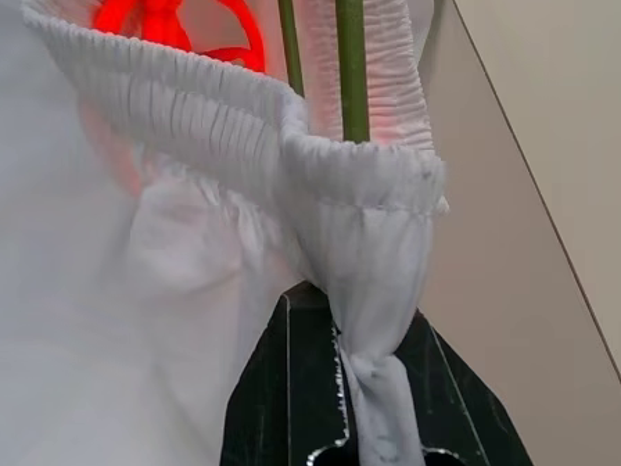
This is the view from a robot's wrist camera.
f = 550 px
How far into the scene is point (370, 217), counting from the camera? [cm]
Around 6.3 centimetres
Which one is deeper in the image, point (553, 199) or point (108, 68)?
Point (553, 199)
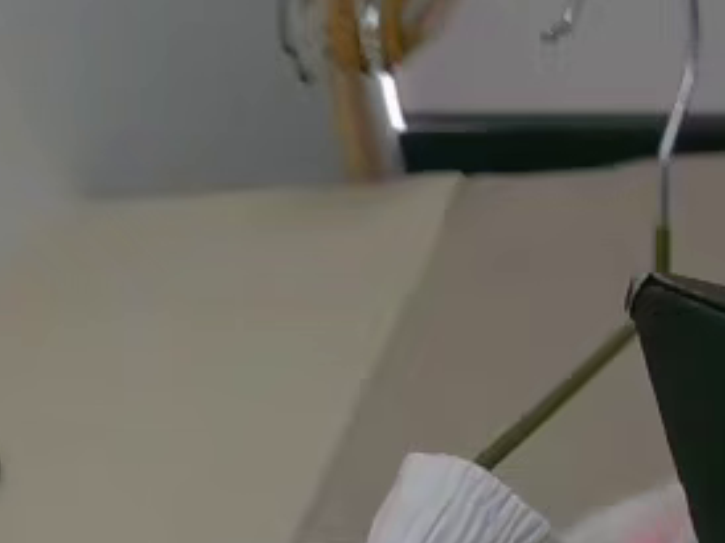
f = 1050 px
How far into the scene is point (342, 41), counting from the camera? [cm]
Around 74.8 centimetres
Which one is deeper in the image, point (115, 210) or point (686, 448)?
Point (115, 210)
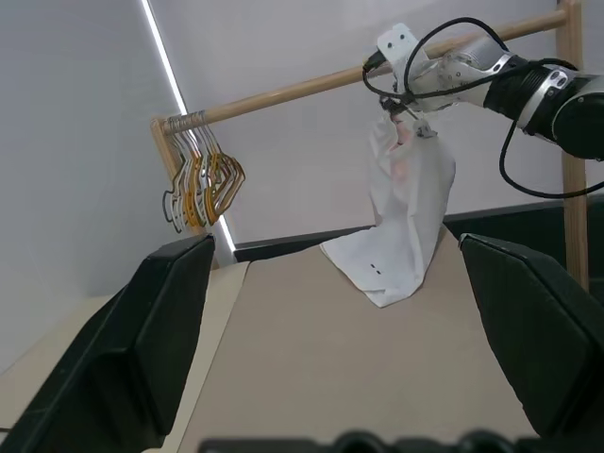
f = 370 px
How far into the scene is the wooden pole at (302, 87), counting from the camera? [cm]
Around 68.3 centimetres
Which one is deeper in the image, point (197, 330) or the shorts at (401, 217)?
The shorts at (401, 217)
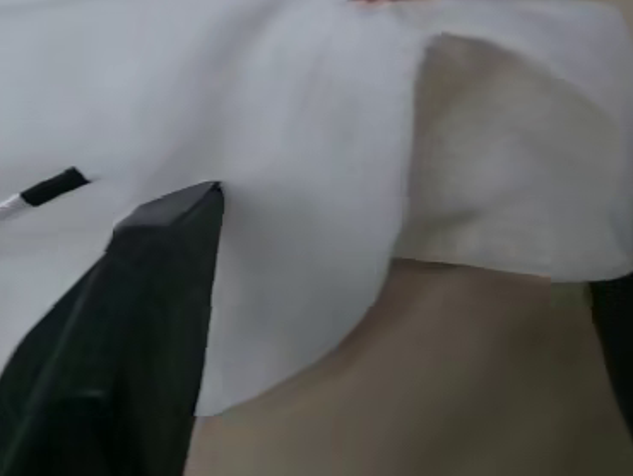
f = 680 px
How far into the scene is point (450, 105), counting from the camera? [cm]
Around 8.3 centimetres
Which one is deeper in the image, the small red-and-dark dash at (5, 208) or point (168, 291)?
The small red-and-dark dash at (5, 208)
